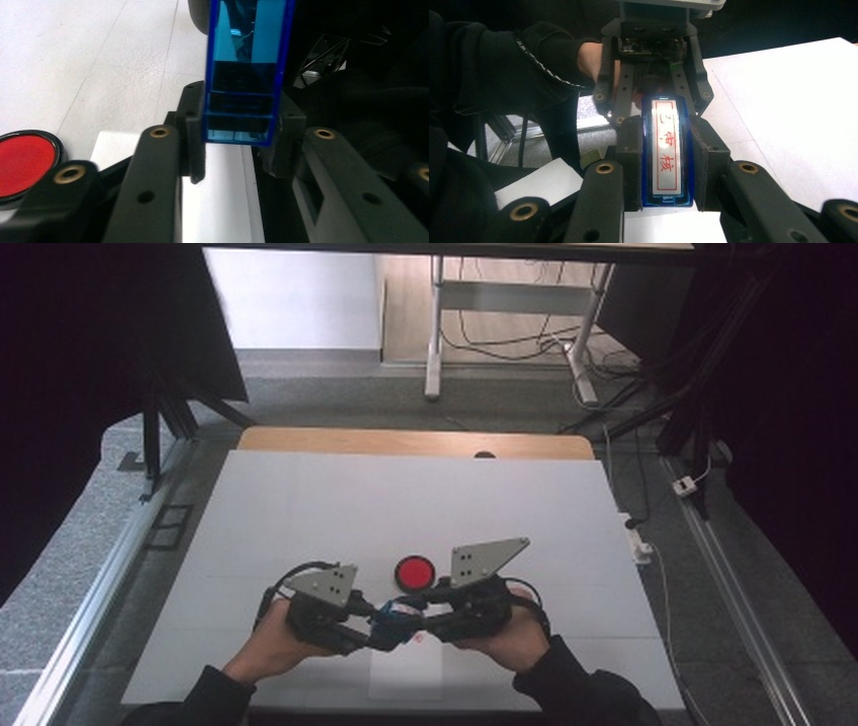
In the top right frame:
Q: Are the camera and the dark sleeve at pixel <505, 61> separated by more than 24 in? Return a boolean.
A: False
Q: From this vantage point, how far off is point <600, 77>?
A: ~6.1 in.
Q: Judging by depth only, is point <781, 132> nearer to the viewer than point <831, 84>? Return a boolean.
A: True
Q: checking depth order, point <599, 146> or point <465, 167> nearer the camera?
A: Point <465, 167>.
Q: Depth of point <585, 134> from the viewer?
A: ~54.5 in.
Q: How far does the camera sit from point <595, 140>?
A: ~52.4 in.
